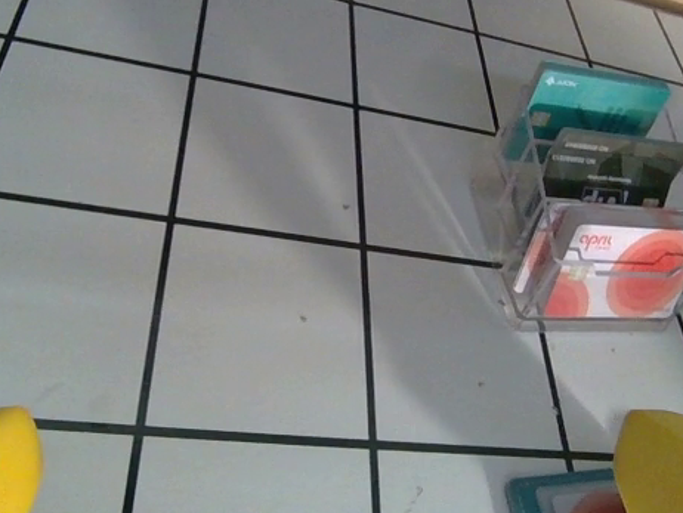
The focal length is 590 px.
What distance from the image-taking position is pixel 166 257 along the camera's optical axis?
10.70 inches

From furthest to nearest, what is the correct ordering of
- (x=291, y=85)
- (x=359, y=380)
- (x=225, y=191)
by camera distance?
(x=291, y=85), (x=225, y=191), (x=359, y=380)

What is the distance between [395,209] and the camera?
1.080 feet

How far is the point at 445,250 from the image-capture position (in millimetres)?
326

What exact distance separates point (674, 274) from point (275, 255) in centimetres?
21.3

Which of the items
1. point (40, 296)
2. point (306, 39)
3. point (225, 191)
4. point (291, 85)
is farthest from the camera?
point (306, 39)

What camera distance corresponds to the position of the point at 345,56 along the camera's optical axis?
0.377 meters

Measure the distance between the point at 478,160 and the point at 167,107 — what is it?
19.0 centimetres

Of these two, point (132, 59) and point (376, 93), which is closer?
point (132, 59)

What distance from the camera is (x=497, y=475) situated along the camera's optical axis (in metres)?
0.274

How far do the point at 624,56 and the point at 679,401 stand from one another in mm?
292

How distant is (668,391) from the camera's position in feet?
1.076

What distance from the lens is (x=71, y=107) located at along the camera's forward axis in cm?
29.4

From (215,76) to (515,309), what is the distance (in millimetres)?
213

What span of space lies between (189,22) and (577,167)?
0.241 m

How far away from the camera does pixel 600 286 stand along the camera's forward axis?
1.023 feet

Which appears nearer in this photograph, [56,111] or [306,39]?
[56,111]

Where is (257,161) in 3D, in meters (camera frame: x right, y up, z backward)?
(-0.046, 0.052, -0.315)

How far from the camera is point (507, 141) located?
1.083ft

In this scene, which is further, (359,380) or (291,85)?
(291,85)

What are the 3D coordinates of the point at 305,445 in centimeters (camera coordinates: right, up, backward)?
(-1.6, -8.0, -25.2)

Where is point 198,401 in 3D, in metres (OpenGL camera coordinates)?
(-0.060, -0.061, -0.247)
